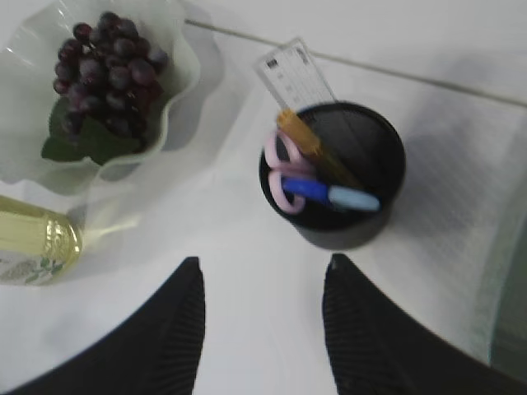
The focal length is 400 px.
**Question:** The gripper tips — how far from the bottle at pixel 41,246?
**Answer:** ~10.9 inches

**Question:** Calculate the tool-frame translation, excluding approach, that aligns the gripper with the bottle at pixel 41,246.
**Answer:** left: 6.9 inches and down: 4.4 inches

